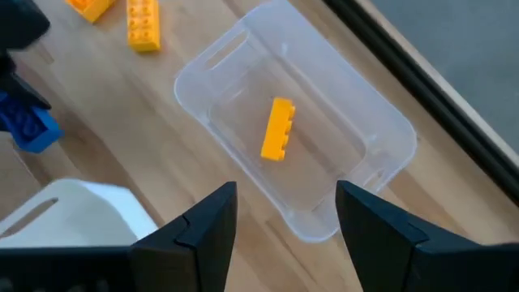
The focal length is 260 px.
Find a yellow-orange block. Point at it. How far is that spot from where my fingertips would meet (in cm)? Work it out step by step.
Where the fingertips would meet: pixel (288, 191), depth ≈ 10.9 cm
Yellow-orange block: pixel (284, 109), depth ≈ 28.1 cm
Forward = object depth - fingertip depth = 28.1 - 10.9 = 17.2 cm
Right of the fingertips ≈ 1.2 cm
Down from the fingertips ≈ -5.8 cm
Total distance = sqrt(forward^2 + right^2 + down^2) = sqrt(17.2^2 + 1.2^2 + (-5.8)^2) = 18.2 cm
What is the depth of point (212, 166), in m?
0.31
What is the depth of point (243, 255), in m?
0.29
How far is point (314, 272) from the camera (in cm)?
29.1
